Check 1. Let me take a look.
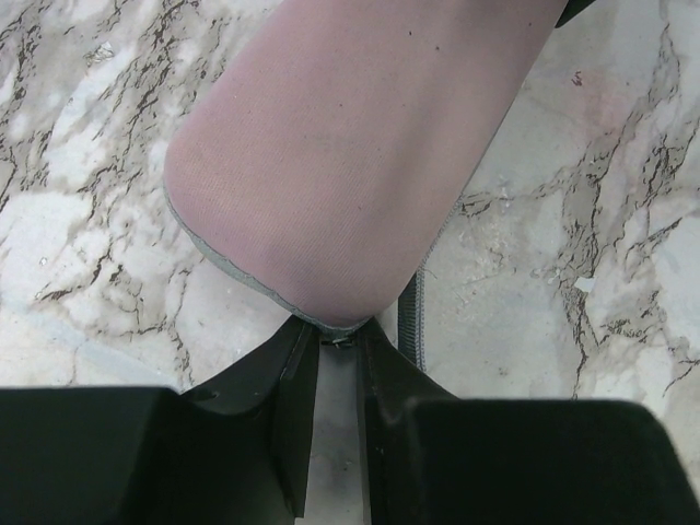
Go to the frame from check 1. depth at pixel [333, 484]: 14.7 cm
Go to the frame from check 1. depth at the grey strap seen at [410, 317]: 15.4 cm
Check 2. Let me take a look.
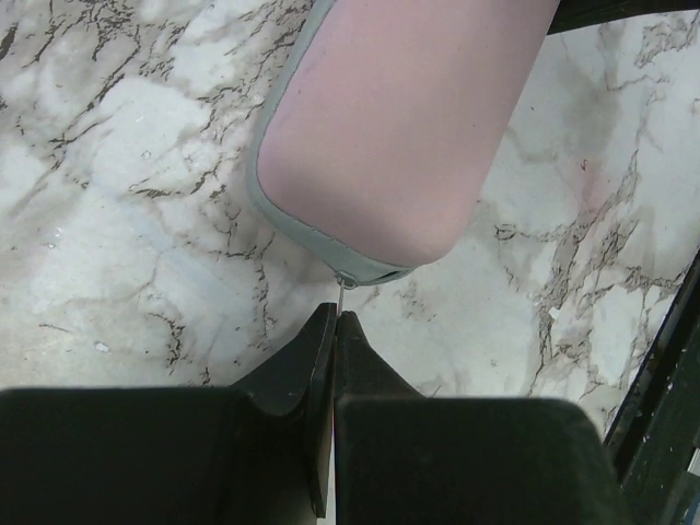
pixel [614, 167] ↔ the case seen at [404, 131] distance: 18.0 cm
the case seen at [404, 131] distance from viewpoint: 12.3 cm
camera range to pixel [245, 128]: 15.8 cm
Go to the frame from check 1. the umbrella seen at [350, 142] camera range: 10.1 cm
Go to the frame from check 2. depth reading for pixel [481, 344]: 19.8 cm
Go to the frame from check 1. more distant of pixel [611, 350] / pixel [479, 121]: Pixel [611, 350]
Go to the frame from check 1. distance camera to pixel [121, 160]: 15.6 cm
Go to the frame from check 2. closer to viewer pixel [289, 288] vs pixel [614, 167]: Pixel [289, 288]
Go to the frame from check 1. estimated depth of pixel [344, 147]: 10.0 cm
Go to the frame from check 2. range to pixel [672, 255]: 26.0 cm
